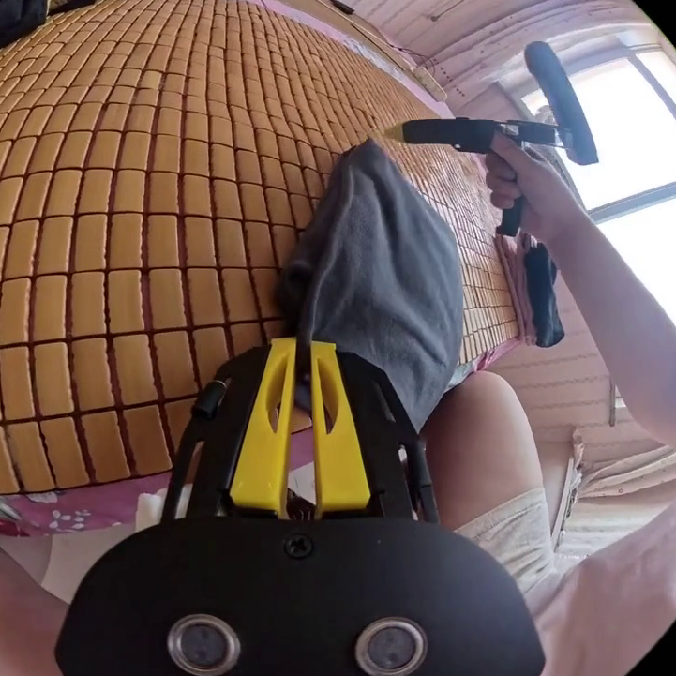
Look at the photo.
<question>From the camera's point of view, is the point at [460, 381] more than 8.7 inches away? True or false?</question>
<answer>True.</answer>
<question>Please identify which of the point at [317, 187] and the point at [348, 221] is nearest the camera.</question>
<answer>point at [348, 221]</answer>
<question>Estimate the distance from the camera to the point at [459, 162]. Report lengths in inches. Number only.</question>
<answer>24.6</answer>
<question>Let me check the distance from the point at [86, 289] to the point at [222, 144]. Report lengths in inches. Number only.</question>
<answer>5.9</answer>
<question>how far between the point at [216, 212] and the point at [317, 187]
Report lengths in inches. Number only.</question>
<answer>4.2</answer>
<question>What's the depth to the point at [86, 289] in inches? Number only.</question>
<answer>3.8</answer>
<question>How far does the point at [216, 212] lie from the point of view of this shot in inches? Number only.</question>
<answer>6.1</answer>
